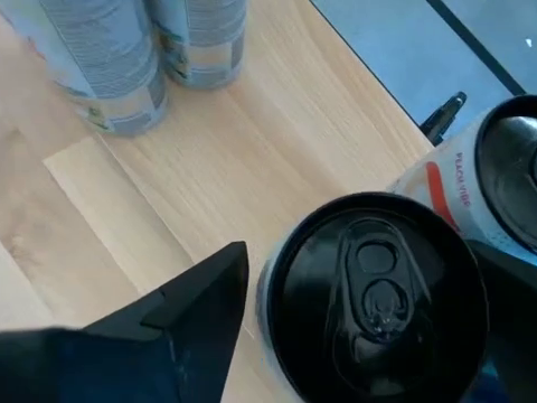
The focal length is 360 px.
1. Quick one: tapping the can at x=88, y=35 to move it nearer the black lid at x=377, y=309. left or right side, as seen in the image?
Left
2. After rotating the photo 90 degrees clockwise, is the black lid at x=377, y=309 lower or higher than the can at x=88, y=35?
Lower
3. With a gradient filter shading the lower part of the frame, which of the black lid at x=377, y=309 or the can at x=88, y=35 receives heavier shading?
The black lid
4. If this photo were converted to a disparity image with closer points shown lighter, which would be darker, the can at x=88, y=35 or the black lid at x=377, y=309?
The can
